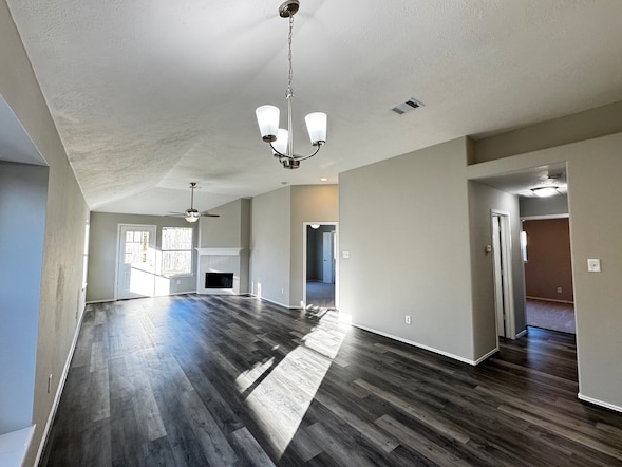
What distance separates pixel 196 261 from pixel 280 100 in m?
7.22

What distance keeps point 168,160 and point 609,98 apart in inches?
203

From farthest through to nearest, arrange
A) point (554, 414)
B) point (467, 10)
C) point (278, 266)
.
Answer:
point (278, 266), point (554, 414), point (467, 10)

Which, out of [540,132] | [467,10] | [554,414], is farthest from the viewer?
[540,132]

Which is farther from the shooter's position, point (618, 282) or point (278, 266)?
point (278, 266)

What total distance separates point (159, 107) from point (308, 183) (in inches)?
171

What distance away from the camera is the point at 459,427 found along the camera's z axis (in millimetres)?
2295

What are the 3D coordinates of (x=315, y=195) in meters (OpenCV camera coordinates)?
(0.11, -0.90, 6.58)

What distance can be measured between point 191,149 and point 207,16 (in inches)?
108

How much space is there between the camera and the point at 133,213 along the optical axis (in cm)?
793

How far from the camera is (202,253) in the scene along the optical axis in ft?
27.9

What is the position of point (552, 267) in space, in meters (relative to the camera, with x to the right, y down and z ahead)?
(6.53, 0.91, 7.33)

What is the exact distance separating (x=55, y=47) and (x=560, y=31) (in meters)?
2.95

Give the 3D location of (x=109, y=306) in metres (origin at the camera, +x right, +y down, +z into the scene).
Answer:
(-4.92, 1.78, 6.96)

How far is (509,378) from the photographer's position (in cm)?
312

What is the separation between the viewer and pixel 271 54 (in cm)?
191

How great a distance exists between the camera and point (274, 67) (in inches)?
81.7

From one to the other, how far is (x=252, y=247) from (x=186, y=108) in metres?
6.02

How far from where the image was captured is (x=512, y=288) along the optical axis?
446 centimetres

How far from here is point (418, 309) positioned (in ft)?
13.3

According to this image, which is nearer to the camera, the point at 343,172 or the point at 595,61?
the point at 595,61

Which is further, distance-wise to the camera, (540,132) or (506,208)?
(506,208)

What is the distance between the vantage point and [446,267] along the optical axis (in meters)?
3.72
